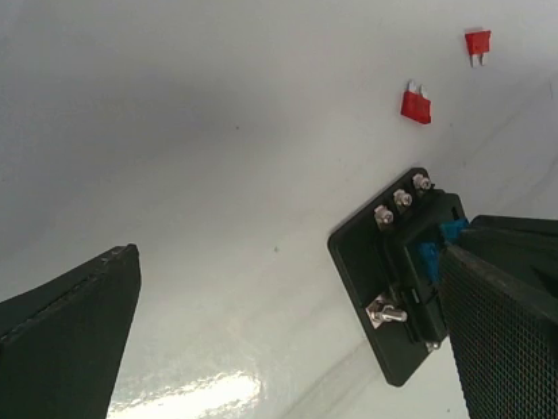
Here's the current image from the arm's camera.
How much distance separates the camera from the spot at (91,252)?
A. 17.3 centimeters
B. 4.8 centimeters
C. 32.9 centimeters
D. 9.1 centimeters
A. 17.3 centimeters
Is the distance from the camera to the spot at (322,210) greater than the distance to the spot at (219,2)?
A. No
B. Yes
B. Yes
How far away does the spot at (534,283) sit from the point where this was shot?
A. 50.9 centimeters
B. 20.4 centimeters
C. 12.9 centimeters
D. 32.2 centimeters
B. 20.4 centimeters
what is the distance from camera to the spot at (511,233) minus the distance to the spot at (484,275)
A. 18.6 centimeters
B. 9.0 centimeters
B. 9.0 centimeters
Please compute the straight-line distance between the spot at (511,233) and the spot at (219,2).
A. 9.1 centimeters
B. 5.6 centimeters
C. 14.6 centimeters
C. 14.6 centimeters
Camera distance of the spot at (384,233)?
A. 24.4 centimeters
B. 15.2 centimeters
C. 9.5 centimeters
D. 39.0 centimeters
A. 24.4 centimeters
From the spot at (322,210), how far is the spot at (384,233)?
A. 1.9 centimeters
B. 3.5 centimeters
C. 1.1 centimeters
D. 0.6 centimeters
B. 3.5 centimeters
